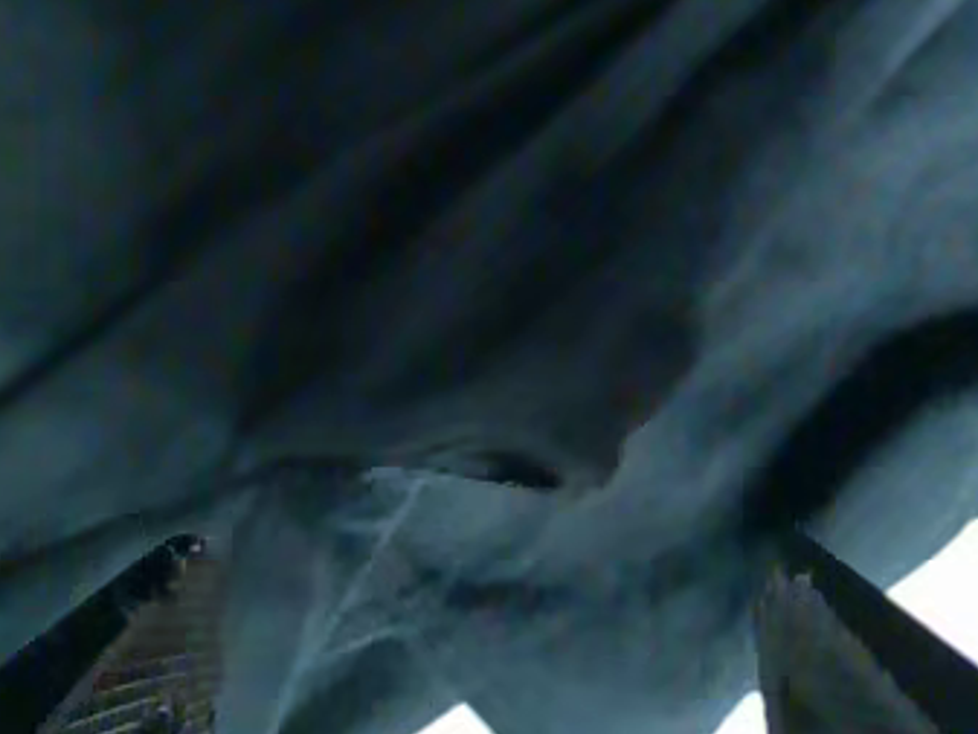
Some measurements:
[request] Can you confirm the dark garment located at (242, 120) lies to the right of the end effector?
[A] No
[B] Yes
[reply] [A]
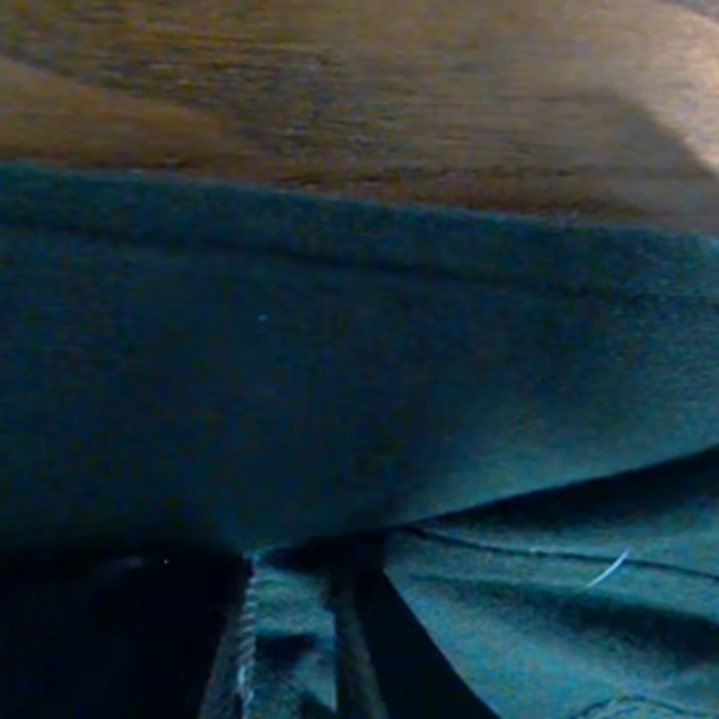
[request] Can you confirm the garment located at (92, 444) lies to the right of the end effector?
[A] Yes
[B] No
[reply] [B]
